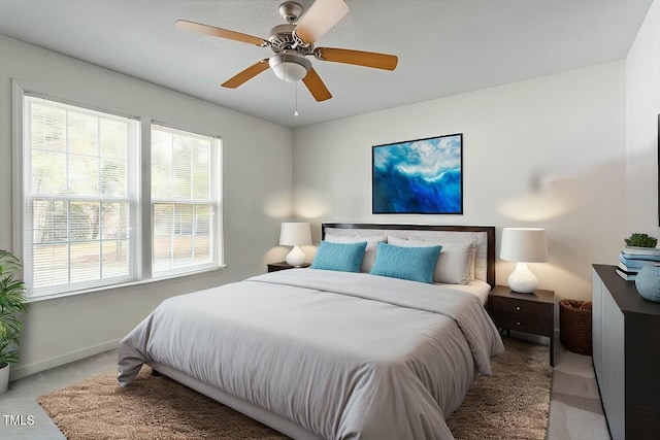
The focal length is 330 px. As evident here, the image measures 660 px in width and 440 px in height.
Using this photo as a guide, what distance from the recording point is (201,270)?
150 inches

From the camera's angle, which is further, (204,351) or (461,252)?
(461,252)

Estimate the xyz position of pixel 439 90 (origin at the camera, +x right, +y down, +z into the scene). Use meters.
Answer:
(1.17, -1.38, 3.46)

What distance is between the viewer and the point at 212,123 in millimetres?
3902

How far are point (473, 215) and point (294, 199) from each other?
2.64 metres

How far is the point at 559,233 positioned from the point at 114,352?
4279 mm

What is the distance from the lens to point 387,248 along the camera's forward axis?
3.32m

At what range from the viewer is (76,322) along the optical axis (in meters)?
2.80

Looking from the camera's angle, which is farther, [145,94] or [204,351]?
[145,94]

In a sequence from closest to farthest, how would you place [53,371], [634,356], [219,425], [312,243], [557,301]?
[634,356] < [219,425] < [53,371] < [557,301] < [312,243]

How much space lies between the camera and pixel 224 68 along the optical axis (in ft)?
9.67

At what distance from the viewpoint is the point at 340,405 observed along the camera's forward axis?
4.82ft

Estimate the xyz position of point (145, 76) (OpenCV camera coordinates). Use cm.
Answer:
(-177, -138, 313)

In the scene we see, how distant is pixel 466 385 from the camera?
1.92 m

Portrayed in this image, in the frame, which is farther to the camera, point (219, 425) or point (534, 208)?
point (534, 208)

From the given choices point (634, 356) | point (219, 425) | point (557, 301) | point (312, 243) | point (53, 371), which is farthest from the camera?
point (312, 243)

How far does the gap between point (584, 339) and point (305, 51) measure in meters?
3.21

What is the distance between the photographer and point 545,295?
2.90 metres

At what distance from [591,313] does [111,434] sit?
356cm

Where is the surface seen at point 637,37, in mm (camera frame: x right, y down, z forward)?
(2268, -1345, 2398)

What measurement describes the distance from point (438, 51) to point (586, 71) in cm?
148

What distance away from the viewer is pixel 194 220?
381 centimetres

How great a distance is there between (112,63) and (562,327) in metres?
4.64
